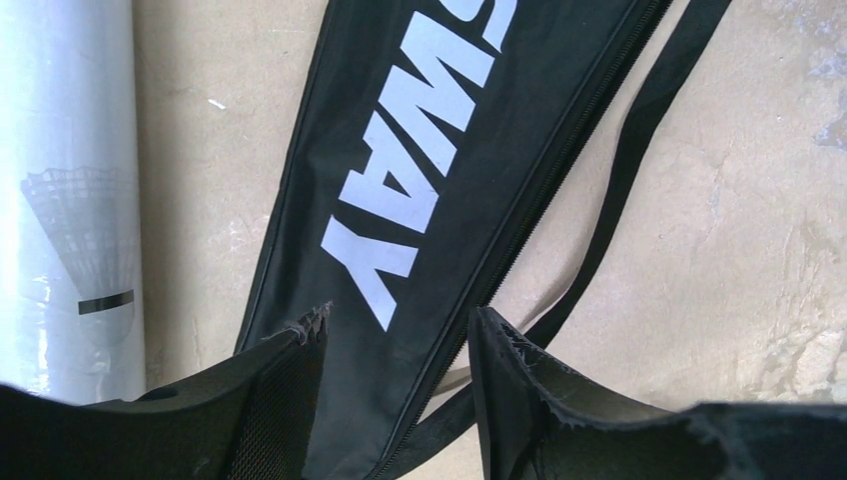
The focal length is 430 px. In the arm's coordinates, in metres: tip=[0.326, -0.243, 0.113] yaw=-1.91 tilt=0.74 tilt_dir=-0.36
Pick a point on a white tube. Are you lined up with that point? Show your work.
White tube: at (72, 329)
Spot straight below the gripper: (410, 280)
Error right in the picture ≈ -0.149 m
Error up in the picture ≈ -0.017 m
Picture right, in the arm's axes = (cos(yaw), sin(yaw)) = (cos(-1.91), sin(-1.91)) = (-0.333, -0.943)
Picture up, in the arm's axes = (-sin(yaw), cos(yaw)) = (0.943, -0.333)
Move = error right · picture right + error up · picture up = -0.149 · (-0.333, -0.943) + (-0.017) · (0.943, -0.333) = (0.034, 0.146) m
New position = tip + move = (0.326, -0.243) + (0.034, 0.146) = (0.360, -0.097) m
Distance to move = √(0.034² + 0.146²) = 0.150 m
Lined up (within 0.02 m)? 0.150 ≥ 0.02, so no
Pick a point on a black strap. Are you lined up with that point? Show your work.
Black strap: at (450, 420)
Spot straight below the gripper: (410, 280)
Error right in the picture ≈ 0.021 m
Error up in the picture ≈ -0.075 m
Picture right, in the arm's axes = (cos(yaw), sin(yaw)) = (cos(-1.91), sin(-1.91)) = (-0.333, -0.943)
Picture up, in the arm's axes = (-sin(yaw), cos(yaw)) = (0.943, -0.333)
Move = error right · picture right + error up · picture up = 0.021 · (-0.333, -0.943) + (-0.075) · (0.943, -0.333) = (-0.078, 0.005) m
New position = tip + move = (0.326, -0.243) + (-0.078, 0.005) = (0.248, -0.238) m
Distance to move = √((-0.078)² + 0.005²) = 0.078 m
Lined up (within 0.02 m)? 0.078 ≥ 0.02, so no
